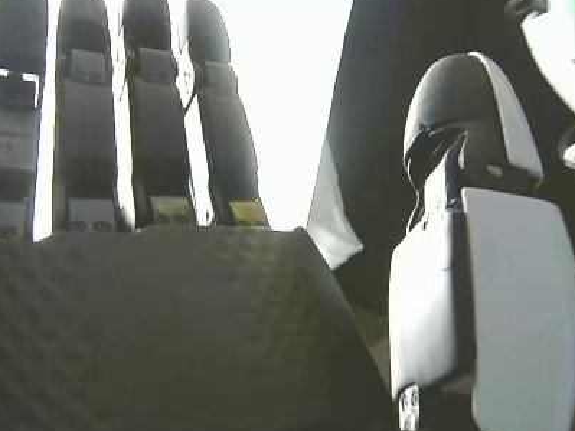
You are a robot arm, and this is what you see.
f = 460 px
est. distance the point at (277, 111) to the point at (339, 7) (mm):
159
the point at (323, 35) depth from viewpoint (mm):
608
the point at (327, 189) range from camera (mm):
819
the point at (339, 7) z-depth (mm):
604
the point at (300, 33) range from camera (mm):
579
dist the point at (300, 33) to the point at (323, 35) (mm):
43
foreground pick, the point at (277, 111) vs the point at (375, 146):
point at (277, 111)
